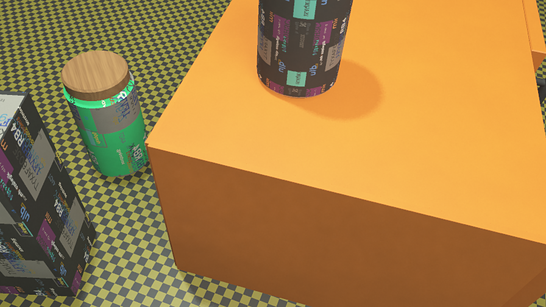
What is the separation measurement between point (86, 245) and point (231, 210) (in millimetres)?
195

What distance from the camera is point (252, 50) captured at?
1.280ft

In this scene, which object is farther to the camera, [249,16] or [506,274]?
[249,16]

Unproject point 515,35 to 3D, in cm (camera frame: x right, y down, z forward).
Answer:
(22.8, -11.1, 42.6)

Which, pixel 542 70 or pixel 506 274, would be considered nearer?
pixel 506 274

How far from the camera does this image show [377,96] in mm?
361

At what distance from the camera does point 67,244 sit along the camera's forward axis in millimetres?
410

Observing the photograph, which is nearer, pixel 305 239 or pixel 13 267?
pixel 305 239

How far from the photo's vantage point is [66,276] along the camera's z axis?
0.412 m

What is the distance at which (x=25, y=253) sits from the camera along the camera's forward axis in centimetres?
36.9

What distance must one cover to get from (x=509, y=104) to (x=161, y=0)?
601mm

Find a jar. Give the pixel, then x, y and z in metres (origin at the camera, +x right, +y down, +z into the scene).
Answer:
(106, 111), at (-0.164, -0.041, 0.446)

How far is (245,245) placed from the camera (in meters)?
0.385

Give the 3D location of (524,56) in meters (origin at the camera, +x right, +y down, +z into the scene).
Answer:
(0.225, -0.086, 0.405)

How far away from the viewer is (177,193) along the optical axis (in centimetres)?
35.1

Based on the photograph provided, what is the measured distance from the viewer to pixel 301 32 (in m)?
0.303

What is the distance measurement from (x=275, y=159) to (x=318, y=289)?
0.158 metres

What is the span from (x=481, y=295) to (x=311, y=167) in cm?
16.8
